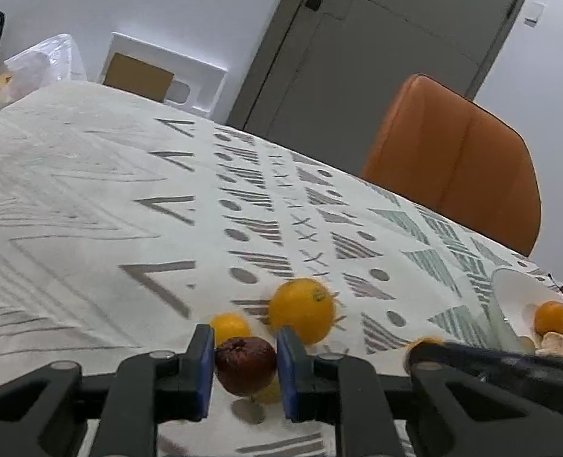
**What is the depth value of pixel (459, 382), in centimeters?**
9.1cm

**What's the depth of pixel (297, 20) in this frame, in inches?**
60.9in

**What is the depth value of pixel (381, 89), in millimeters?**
1707mm

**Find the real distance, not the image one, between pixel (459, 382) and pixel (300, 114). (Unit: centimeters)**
171.4cm

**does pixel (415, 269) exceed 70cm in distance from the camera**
no

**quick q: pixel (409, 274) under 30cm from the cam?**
no

